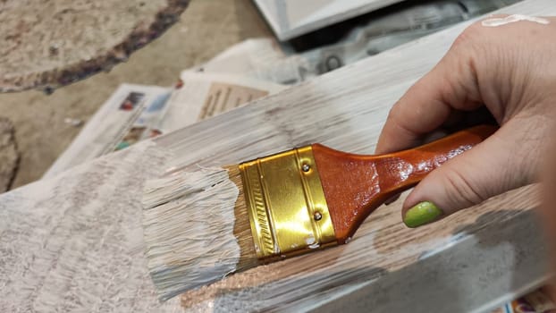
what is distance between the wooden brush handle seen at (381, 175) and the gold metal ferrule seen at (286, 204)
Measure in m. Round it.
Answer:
0.05 m
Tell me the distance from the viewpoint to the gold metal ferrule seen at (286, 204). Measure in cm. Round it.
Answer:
32 cm
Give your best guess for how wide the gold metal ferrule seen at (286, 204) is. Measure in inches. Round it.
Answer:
2 in
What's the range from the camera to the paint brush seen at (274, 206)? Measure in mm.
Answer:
318 mm
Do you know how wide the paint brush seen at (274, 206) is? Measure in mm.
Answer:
51 mm
